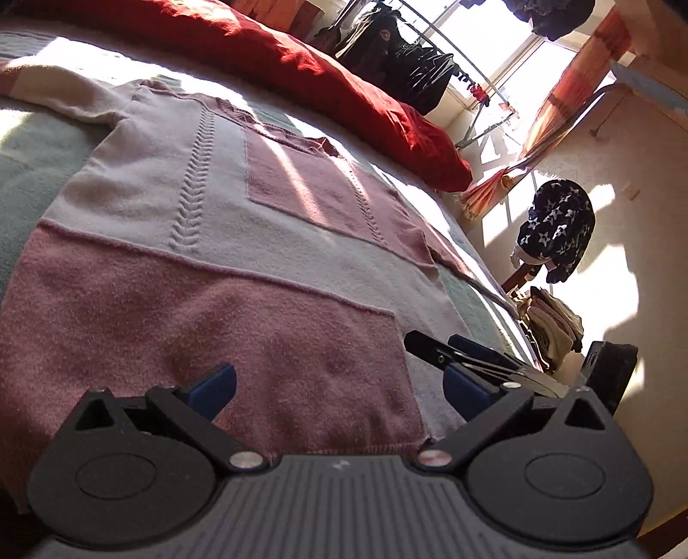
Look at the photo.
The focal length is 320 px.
Input: Depth check: is the spot at 309,213 in front of the spot at 247,261 from the camera's point of view?
Output: No.
Input: quick check: the spot at 574,135 or the spot at 550,496 closer to cam?
Output: The spot at 550,496.
Input: Could you estimate how far the spot at 347,185 is from the camera? Round it.
Output: 45 cm.
Input: Along the viewing direction, how far away is the spot at 474,511? Round it.
Output: 4 cm.
